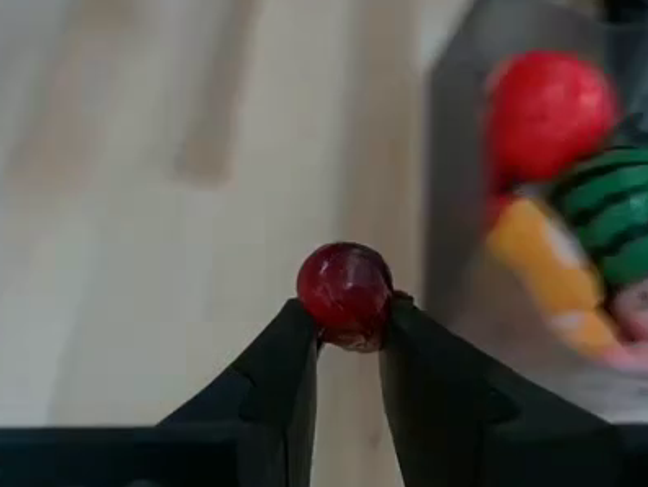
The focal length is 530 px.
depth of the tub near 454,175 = 24.6 cm
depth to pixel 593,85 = 23.1 cm
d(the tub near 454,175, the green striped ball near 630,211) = 7.4 cm
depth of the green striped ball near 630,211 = 23.0 cm
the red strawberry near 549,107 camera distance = 23.2 cm
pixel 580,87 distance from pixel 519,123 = 2.8 cm
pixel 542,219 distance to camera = 20.7 cm
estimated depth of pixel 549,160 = 24.3 cm
